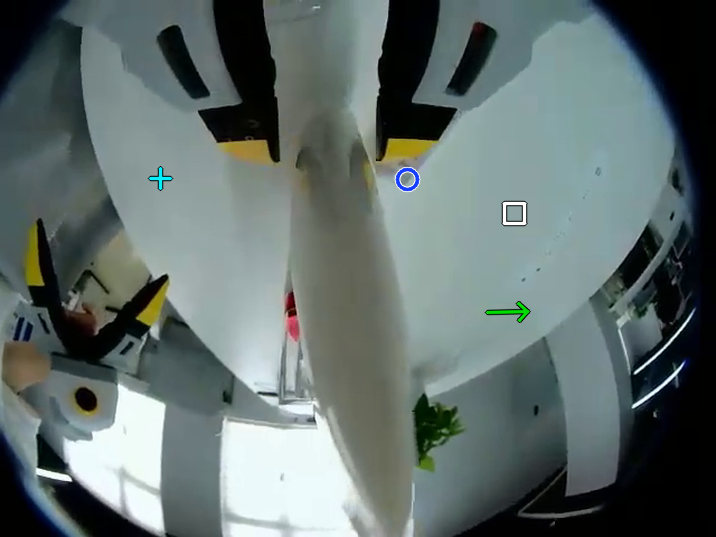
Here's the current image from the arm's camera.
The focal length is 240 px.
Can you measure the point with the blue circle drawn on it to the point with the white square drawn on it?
16.0 centimeters

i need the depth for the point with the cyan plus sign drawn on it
17.0 centimeters

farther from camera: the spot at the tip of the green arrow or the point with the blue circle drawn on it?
the spot at the tip of the green arrow

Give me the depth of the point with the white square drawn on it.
20.9 centimeters

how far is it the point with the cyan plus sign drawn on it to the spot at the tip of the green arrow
69.9 centimeters

